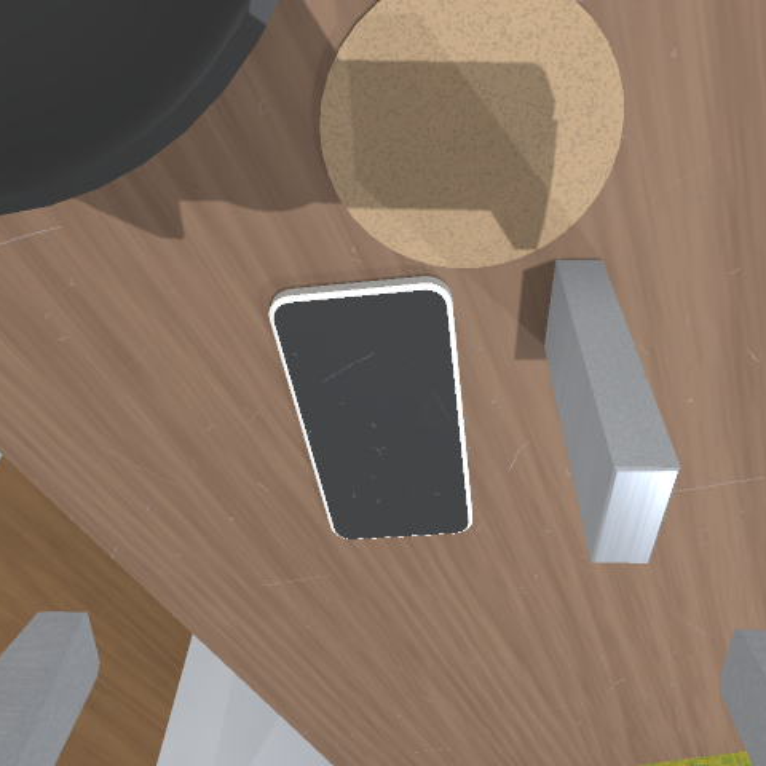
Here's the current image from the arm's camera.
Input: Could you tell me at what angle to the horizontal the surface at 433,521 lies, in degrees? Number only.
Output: 0
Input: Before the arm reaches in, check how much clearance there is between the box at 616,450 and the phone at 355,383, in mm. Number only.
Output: 36
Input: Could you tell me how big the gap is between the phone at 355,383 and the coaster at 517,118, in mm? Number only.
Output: 6
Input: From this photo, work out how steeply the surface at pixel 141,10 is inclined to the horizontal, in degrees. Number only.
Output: 47
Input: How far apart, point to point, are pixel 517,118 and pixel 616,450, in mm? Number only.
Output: 113
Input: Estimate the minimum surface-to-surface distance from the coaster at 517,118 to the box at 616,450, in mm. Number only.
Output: 9
